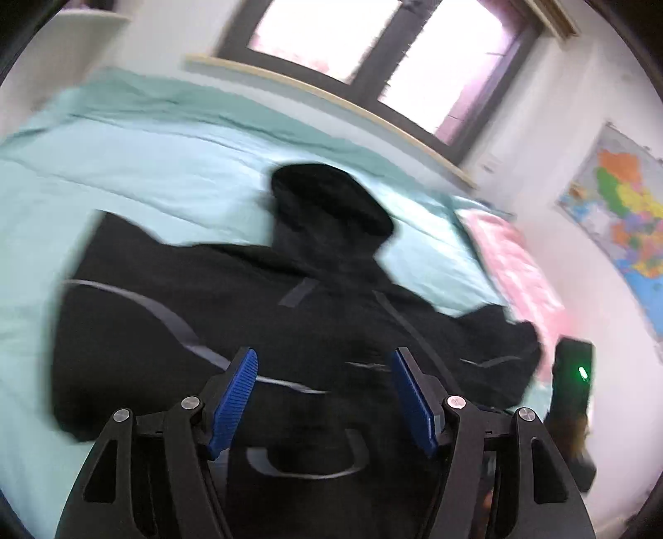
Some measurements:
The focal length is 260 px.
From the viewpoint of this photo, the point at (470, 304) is 58.0cm away.
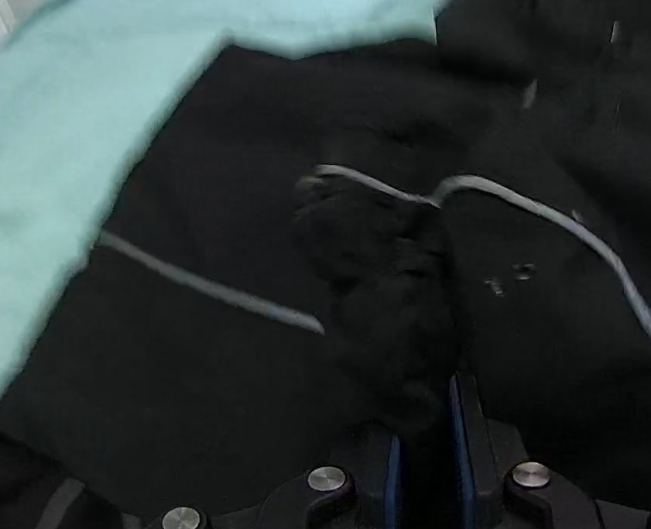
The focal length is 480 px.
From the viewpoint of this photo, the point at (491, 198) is 13.9cm away.
